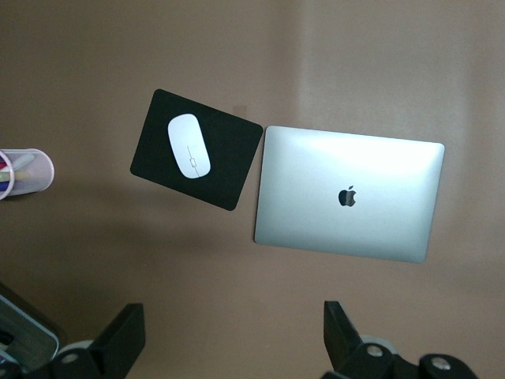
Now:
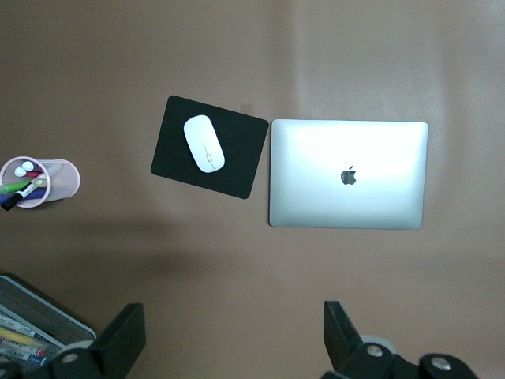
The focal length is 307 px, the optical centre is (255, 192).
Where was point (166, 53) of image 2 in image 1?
[155, 40]
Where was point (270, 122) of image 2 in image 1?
[264, 128]
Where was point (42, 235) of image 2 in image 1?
[10, 229]
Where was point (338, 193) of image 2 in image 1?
[334, 214]
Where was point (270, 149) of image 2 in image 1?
[262, 158]
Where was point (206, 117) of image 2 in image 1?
[193, 116]
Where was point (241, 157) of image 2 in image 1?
[230, 164]
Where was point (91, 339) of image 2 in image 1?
[53, 346]
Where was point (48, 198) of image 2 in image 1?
[13, 192]
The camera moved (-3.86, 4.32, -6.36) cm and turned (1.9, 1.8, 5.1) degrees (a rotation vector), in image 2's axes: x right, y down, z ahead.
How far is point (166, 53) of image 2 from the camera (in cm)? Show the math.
Same point in image 1: (155, 40)
Lens distortion: small
Corrected for the turn = (155, 40) rotated by (-1.9, -1.8, -5.1) degrees = (133, 61)
Disparity in x = 133 − 166 = -33 px
Pixels from centre = 133 − 255 = -122 px
Depth = (focal length × move right − pixels from centre × move ahead) ÷ disparity = (307 × (-3.86) − (-122) × (-6.36)) ÷ (-33) = (-1185.02 − 775.92) ÷ (-33) = -1960.94 ÷ (-33) = 59.4 cm
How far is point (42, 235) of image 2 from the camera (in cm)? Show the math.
Same point in image 1: (10, 229)
Lens distortion: small
Corrected for the turn = (10, 229) rotated by (-1.9, -1.8, -5.1) degrees = (-3, 263)
Disparity in x = -3 − 42 = -45 px
Pixels from centre = -3 − 255 = -258 px
Depth = (focal length × move right − pixels from centre × move ahead) ÷ disparity = (307 × (-3.86) − (-258) × (-6.36)) ÷ (-45) = (-1185.02 − 1640.88) ÷ (-45) = -2825.9 ÷ (-45) = 62.8 cm
